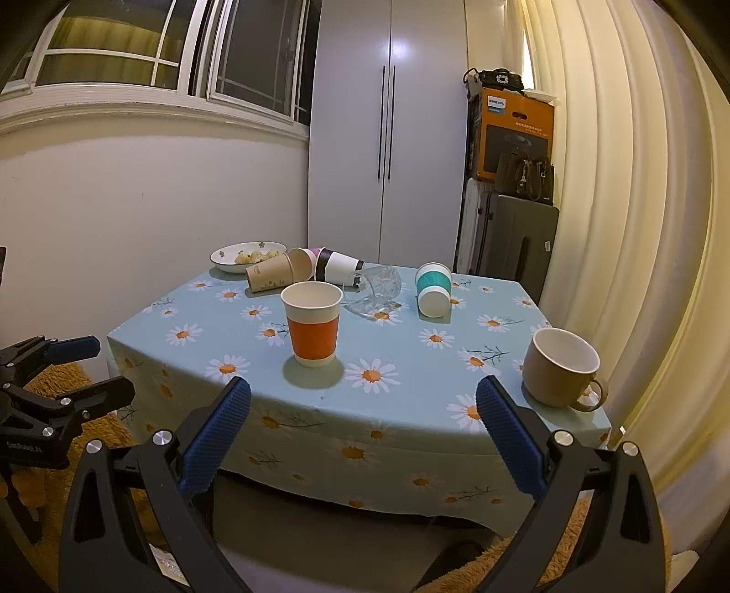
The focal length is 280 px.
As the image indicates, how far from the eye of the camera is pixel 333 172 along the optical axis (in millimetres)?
1698

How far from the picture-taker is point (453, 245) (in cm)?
175.1

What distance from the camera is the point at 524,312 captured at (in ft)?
1.676

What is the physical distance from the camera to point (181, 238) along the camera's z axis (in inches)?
32.40

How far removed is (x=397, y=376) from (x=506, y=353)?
18.4 cm

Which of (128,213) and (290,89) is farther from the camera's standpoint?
(290,89)

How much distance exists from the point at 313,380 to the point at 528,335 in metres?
0.368

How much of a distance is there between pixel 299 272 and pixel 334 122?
1491 millimetres

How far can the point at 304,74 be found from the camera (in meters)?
1.371

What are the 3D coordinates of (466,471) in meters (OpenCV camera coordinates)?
(0.125, 0.202, 0.273)

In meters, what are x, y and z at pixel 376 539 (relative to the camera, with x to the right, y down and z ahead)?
(0.032, 0.514, 0.443)

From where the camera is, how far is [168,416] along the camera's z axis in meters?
0.367

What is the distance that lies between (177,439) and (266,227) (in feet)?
4.895

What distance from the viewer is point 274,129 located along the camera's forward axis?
1.222 metres

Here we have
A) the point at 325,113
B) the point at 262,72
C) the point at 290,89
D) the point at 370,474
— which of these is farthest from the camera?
the point at 325,113

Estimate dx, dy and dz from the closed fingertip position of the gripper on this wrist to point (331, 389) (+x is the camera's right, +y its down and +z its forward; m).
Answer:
(-0.036, 0.064, 0.184)

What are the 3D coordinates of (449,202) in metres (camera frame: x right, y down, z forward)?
(0.559, -0.637, 1.636)

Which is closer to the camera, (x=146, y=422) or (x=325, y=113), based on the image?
(x=146, y=422)

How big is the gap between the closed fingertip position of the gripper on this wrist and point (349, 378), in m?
0.211

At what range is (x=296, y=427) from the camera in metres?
0.300

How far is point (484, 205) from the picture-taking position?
1309mm

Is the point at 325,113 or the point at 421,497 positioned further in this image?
the point at 325,113

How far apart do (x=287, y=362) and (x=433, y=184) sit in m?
1.598

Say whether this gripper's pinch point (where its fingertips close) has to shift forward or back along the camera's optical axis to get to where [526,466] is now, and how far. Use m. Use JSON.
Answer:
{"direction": "back", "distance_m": 0.066}

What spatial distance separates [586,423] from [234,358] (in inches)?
18.63

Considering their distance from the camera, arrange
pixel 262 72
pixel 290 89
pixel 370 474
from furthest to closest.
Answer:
pixel 290 89, pixel 262 72, pixel 370 474

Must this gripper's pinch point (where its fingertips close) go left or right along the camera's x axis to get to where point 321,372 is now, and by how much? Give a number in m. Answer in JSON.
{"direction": "left", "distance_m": 0.051}
